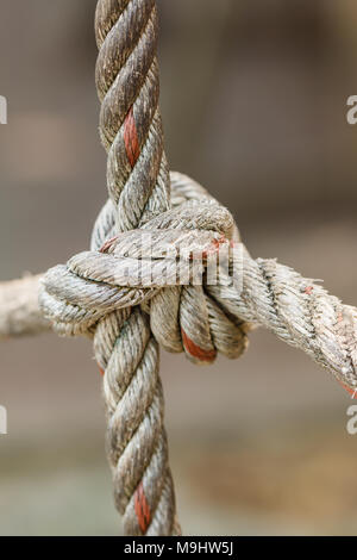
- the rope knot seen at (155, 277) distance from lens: 9.3 in.
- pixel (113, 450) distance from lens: 9.8 in.
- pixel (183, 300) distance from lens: 9.9 in.
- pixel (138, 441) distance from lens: 9.7 in.
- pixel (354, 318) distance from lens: 8.6 in.
